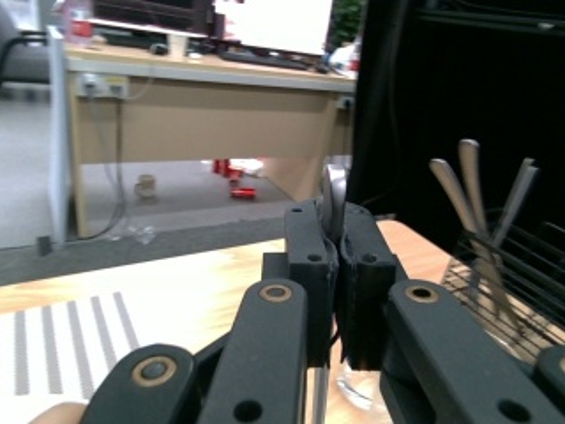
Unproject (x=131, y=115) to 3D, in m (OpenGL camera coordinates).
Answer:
(-0.574, 0.367, -1.469)

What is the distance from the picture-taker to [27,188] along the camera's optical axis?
1.913 metres

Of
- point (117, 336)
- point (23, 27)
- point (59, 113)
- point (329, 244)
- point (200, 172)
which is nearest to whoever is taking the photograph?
point (329, 244)

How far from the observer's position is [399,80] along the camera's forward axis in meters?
1.450

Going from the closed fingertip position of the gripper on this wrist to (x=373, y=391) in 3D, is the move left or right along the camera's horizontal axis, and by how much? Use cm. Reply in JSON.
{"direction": "right", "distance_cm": 7.1}

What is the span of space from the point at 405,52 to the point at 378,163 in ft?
1.464

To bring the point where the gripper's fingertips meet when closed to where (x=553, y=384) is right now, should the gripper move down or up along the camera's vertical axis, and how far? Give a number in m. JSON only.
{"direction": "down", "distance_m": 0.017}

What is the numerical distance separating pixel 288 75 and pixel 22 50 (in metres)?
2.459

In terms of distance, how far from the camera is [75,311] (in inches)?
15.64

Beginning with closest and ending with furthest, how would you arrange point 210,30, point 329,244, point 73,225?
point 329,244
point 73,225
point 210,30

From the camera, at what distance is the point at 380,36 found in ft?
4.818

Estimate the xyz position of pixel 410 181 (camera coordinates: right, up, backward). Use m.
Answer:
(0.533, 0.129, -1.580)

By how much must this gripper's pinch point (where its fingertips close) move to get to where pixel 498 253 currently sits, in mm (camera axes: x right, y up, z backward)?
(214, -36, -279)

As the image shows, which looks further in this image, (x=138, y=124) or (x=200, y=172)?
(x=200, y=172)

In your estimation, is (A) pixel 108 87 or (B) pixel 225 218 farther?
(B) pixel 225 218

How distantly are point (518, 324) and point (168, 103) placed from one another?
4.661 feet

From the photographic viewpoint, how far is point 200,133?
1.651 m

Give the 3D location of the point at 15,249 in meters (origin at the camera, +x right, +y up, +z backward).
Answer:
(-1.026, -0.146, -1.484)

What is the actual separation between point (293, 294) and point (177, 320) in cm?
37.0

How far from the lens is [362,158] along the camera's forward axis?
162.6cm

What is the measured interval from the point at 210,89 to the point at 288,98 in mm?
389

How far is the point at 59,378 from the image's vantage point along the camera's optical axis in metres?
0.328

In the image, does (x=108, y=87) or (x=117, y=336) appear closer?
(x=117, y=336)

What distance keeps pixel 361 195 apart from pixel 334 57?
959 mm

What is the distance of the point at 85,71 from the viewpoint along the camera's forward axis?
1324 mm

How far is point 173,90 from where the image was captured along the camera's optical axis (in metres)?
1.504

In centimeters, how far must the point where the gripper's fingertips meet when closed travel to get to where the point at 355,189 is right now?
160.3
